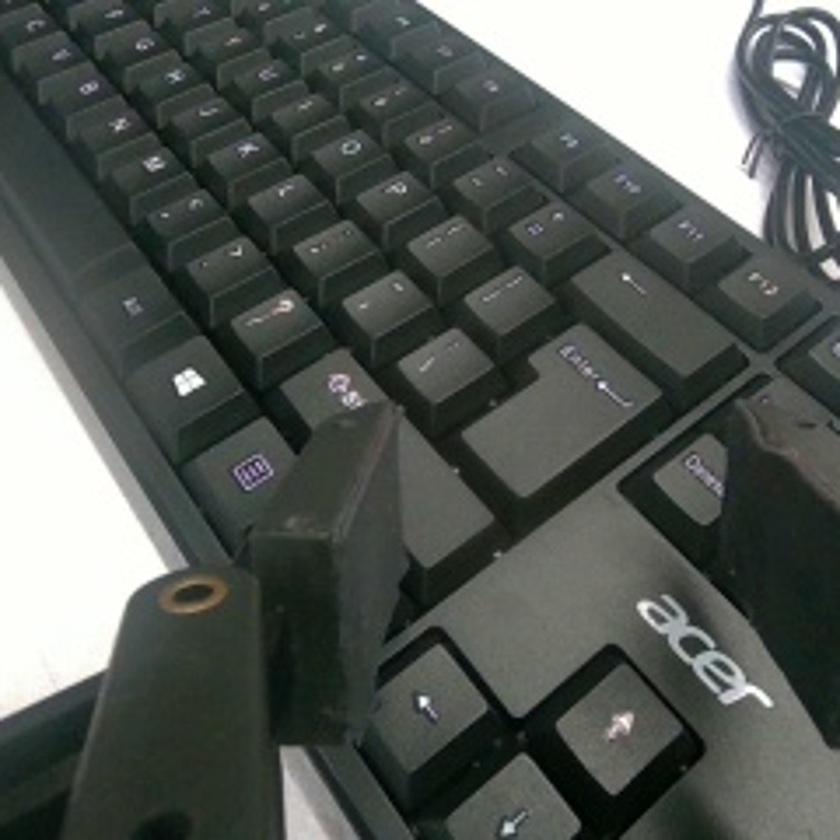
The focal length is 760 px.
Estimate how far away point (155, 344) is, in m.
0.143
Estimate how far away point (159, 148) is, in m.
0.174
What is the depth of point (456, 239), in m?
0.155
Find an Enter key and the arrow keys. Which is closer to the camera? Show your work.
Enter key: pixel (575, 411), depth ≈ 13.2 cm
Arrow keys: pixel (614, 733), depth ≈ 10.4 cm
Compare the depths: 10.4 < 13.2
Closer to the camera: arrow keys
